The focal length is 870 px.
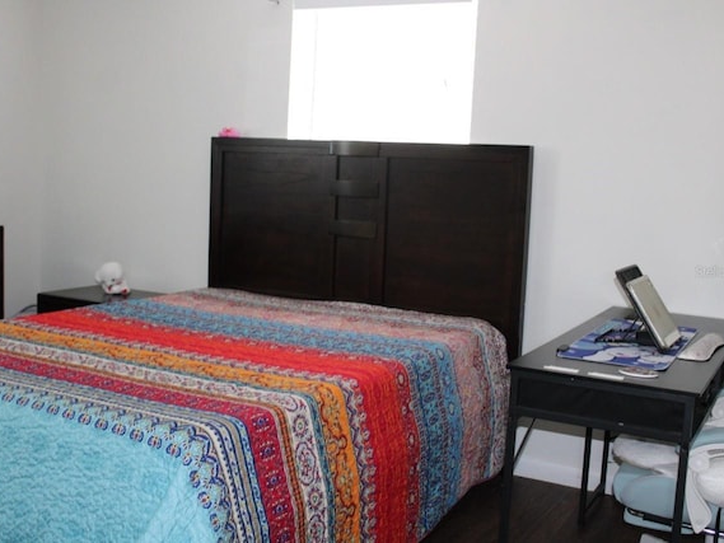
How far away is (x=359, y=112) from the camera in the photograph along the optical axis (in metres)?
4.08

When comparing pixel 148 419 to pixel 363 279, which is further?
pixel 363 279

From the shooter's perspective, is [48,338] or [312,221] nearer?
[48,338]

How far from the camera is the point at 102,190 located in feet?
15.1

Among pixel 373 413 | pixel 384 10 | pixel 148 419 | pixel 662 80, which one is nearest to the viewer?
pixel 148 419

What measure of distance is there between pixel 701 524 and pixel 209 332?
5.68ft

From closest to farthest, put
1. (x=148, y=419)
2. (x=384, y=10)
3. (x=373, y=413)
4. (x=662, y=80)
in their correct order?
(x=148, y=419), (x=373, y=413), (x=662, y=80), (x=384, y=10)

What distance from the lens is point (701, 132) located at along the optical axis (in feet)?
10.9

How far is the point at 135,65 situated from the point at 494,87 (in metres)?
1.90

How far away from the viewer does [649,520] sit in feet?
8.08

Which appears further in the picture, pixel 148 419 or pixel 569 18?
pixel 569 18

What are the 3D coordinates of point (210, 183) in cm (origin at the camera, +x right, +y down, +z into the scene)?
(-73, -43, 420)

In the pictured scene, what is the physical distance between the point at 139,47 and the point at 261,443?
2915 mm

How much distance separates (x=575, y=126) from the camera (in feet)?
11.6

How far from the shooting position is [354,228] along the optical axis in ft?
12.6

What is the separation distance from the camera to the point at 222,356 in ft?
9.05

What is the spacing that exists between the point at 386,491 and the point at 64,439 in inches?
37.3

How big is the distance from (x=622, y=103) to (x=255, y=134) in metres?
1.70

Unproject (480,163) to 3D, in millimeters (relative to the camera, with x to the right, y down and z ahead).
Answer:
(488, -446, 3596)

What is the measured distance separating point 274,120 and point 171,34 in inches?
28.7

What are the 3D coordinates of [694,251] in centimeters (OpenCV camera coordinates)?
(128, -8, 338)

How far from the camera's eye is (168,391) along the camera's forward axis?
7.63ft

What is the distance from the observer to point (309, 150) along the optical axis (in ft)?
12.9
